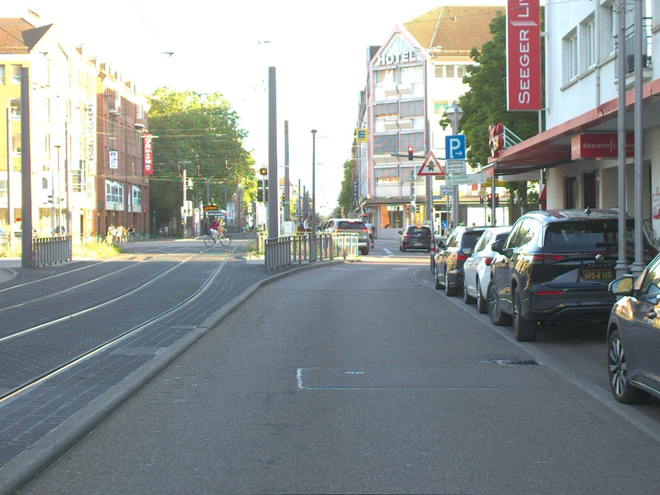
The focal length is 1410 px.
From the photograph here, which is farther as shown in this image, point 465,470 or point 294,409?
point 294,409

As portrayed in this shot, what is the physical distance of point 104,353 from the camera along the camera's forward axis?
16.3 m

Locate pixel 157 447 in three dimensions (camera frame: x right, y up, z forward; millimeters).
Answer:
(-1189, -1370, 9770)

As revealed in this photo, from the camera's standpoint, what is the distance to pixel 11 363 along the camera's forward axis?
586 inches

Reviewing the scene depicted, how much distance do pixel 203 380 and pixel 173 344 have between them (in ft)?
10.8

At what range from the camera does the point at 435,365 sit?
15.3 m

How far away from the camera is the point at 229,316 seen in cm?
2218

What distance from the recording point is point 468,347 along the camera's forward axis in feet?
57.8

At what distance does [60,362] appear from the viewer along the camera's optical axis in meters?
14.9

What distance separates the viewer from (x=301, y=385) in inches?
530

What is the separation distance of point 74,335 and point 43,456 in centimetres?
995

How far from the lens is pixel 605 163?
1412 inches

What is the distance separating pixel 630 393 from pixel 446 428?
190cm

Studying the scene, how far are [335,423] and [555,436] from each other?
1.72 meters

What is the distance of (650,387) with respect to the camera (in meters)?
11.1

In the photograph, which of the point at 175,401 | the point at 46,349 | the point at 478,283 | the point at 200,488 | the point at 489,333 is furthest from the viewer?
the point at 478,283

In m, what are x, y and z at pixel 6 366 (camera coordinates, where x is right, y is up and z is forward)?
(-3.33, -1.21, 14.59)

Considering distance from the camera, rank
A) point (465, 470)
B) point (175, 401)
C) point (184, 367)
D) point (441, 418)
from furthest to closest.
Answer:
point (184, 367) → point (175, 401) → point (441, 418) → point (465, 470)

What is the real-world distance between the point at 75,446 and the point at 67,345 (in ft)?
25.9

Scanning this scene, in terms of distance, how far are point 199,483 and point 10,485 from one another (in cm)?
114

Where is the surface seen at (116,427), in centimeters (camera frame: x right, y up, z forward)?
(-160, -134, 1063)

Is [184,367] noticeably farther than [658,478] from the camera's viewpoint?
Yes

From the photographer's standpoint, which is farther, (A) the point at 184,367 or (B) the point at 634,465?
(A) the point at 184,367
